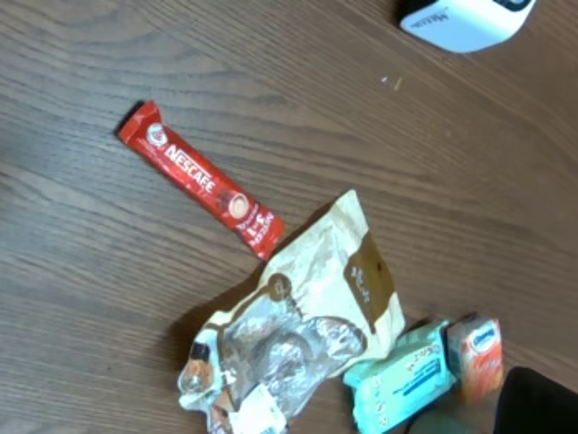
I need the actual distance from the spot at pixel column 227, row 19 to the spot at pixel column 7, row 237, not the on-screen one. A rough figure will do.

22 cm

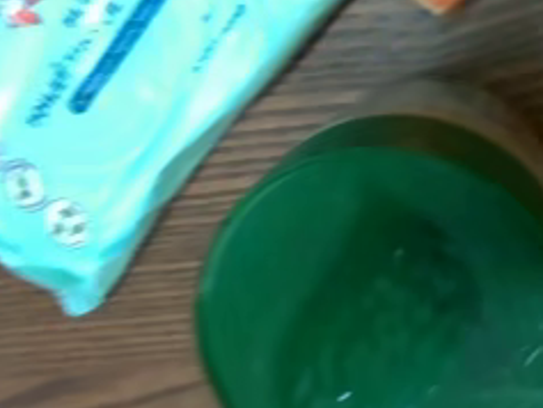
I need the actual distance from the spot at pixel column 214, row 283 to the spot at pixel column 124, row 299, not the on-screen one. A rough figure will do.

12 cm

